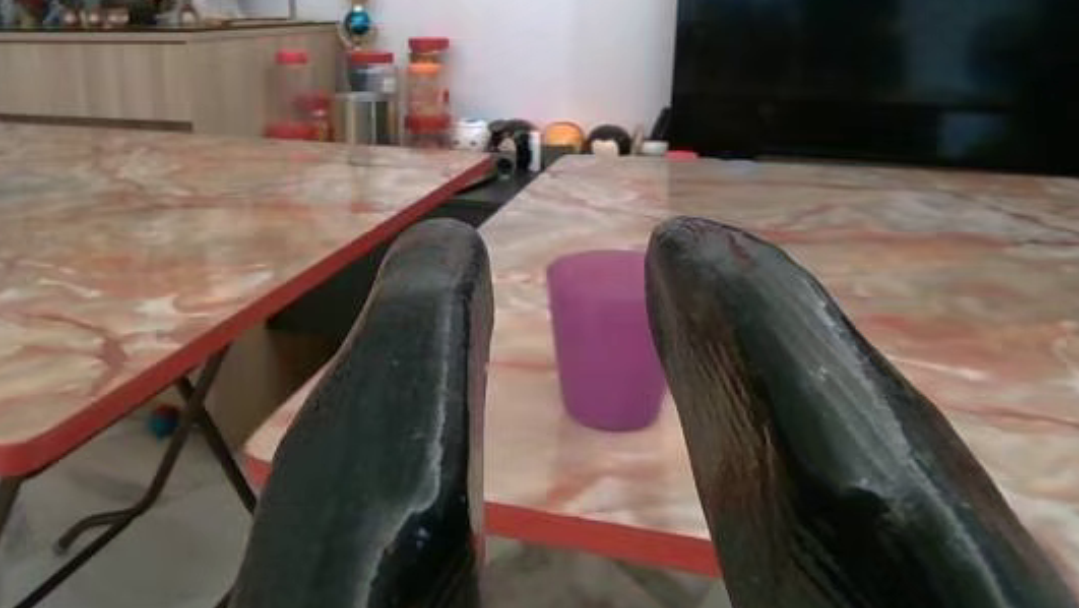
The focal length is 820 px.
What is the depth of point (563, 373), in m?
0.444
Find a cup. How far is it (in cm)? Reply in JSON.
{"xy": [610, 371], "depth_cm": 42.1}
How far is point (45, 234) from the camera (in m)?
0.806
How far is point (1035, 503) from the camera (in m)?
0.367
